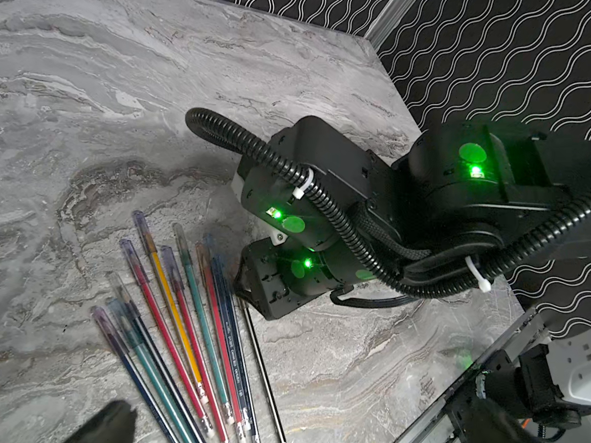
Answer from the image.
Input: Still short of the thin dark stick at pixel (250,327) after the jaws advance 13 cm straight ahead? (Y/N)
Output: Y.
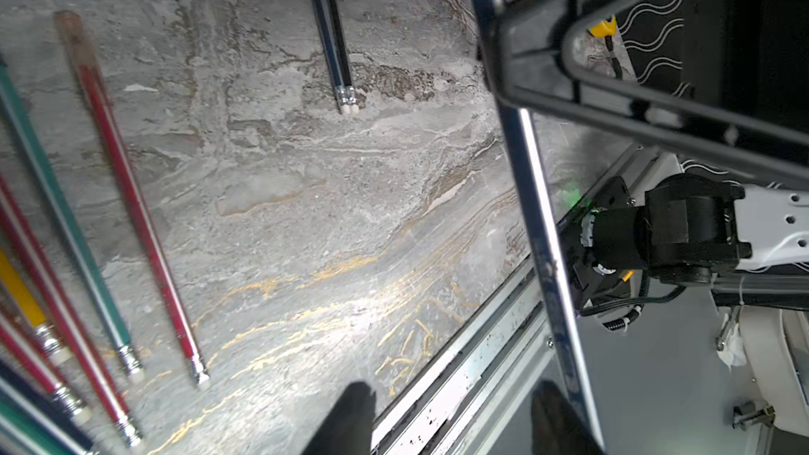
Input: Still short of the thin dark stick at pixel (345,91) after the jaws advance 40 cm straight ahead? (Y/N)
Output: N.
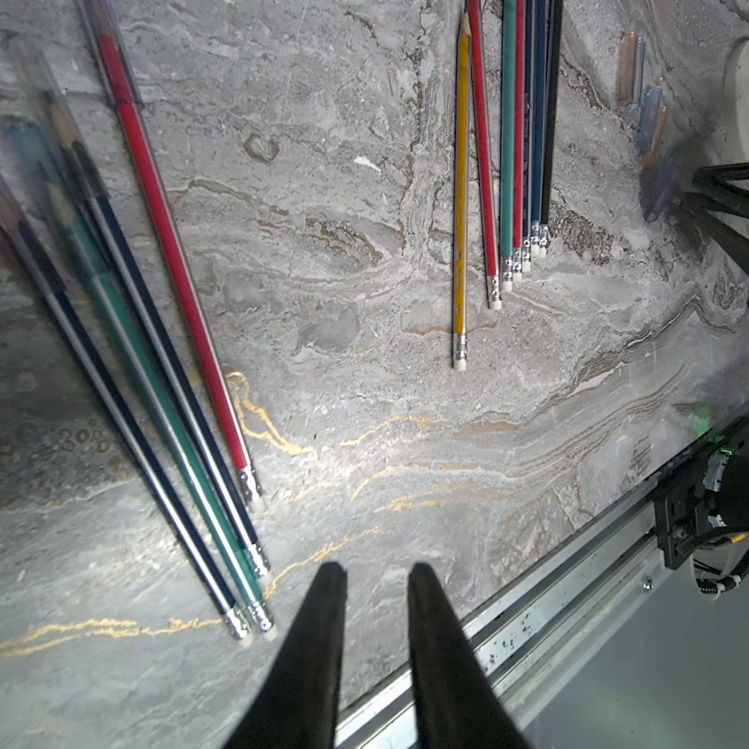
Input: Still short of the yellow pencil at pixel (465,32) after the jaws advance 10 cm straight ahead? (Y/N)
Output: Y.
